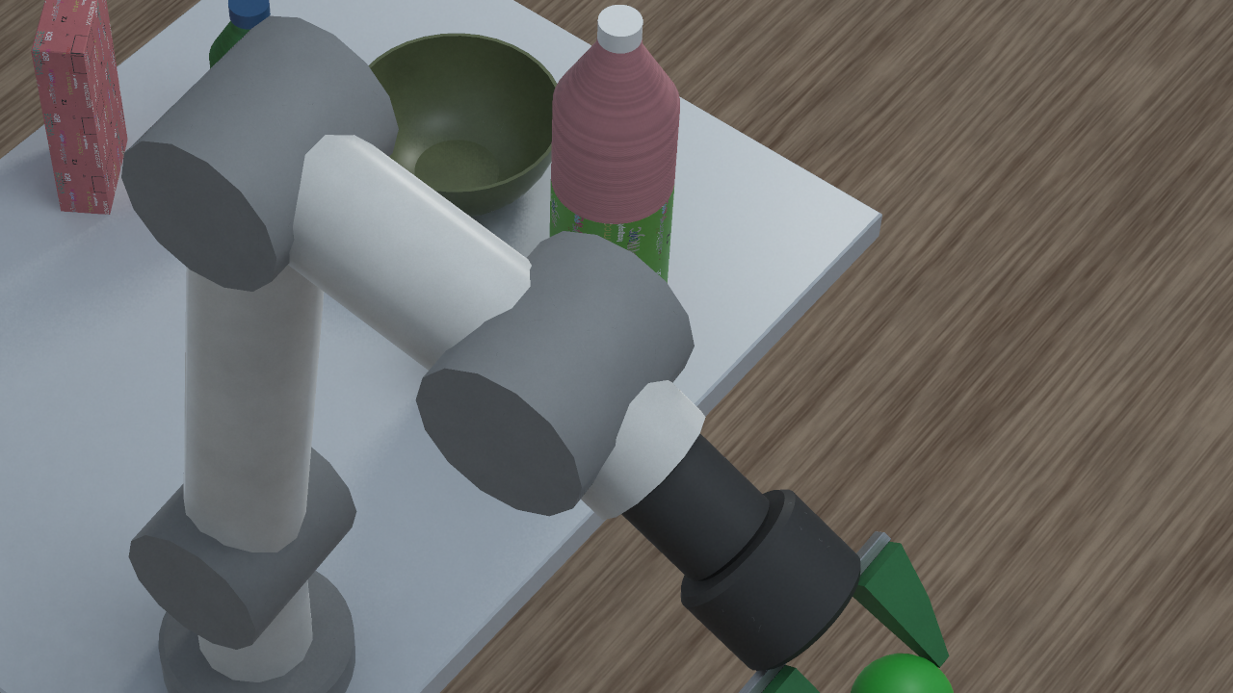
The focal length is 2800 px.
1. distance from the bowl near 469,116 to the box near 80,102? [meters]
0.32
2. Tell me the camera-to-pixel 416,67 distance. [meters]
2.19
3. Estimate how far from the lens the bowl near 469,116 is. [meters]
2.21
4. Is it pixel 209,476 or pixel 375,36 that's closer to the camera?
pixel 209,476
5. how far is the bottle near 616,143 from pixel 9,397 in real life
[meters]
0.50
